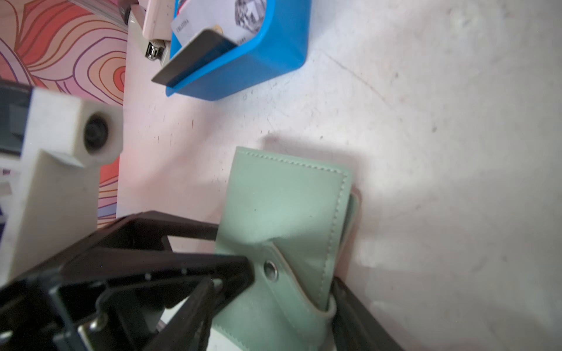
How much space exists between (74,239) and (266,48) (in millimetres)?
144

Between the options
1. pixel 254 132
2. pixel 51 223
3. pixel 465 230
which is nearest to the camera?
pixel 465 230

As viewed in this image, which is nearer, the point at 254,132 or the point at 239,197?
the point at 239,197

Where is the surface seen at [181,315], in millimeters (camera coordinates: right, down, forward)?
(-31, 46, 69)

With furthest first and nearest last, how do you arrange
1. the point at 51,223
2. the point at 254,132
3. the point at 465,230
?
the point at 254,132 > the point at 51,223 > the point at 465,230

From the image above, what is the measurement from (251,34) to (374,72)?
76 mm

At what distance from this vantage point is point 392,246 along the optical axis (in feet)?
0.27

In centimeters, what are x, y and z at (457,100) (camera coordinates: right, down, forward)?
(6.7, -2.5, 7.0)

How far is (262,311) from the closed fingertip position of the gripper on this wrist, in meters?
0.02

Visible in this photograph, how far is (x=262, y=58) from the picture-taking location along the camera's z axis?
104mm

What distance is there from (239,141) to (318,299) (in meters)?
0.12

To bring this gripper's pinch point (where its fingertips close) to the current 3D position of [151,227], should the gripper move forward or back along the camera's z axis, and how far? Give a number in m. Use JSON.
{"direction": "forward", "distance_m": 0.038}

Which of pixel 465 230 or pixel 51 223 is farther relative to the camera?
pixel 51 223

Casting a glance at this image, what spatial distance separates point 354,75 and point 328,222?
0.07m

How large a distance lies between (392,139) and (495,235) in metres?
0.04

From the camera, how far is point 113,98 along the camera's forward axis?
1.979ft

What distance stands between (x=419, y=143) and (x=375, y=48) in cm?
4.6

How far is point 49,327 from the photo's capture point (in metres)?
0.08

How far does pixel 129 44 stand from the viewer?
0.59 meters

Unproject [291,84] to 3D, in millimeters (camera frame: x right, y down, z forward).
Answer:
(14, -54, 125)

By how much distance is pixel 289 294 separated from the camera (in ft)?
0.28

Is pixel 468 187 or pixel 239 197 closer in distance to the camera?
pixel 468 187

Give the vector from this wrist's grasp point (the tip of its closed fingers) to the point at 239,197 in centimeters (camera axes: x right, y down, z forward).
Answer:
(-1.6, -3.9, 1.7)

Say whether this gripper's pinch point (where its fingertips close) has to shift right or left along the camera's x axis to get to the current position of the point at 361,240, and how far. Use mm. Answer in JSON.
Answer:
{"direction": "right", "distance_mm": 43}

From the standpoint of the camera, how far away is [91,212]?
121 mm

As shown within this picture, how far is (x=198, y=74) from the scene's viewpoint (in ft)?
0.42

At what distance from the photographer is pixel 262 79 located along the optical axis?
137mm
